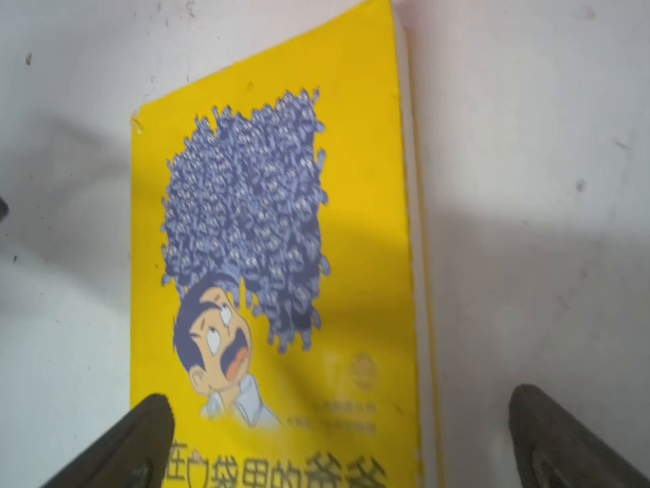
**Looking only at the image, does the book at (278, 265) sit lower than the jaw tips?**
No.

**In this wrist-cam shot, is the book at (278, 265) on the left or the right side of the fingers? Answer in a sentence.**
To grasp the book at (278, 265), the jaws have to slide left.

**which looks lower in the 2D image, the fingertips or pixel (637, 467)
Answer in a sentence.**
Pixel (637, 467) is lower in the 2D image.

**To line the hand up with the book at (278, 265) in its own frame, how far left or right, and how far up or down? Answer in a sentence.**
To line the gripper up with the book at (278, 265) in its own frame, it should move 1.2 cm left and 2.1 cm up.

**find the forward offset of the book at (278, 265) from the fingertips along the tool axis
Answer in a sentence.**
The gripper's remaining advance to be level with the book at (278, 265) is 3.6 cm.

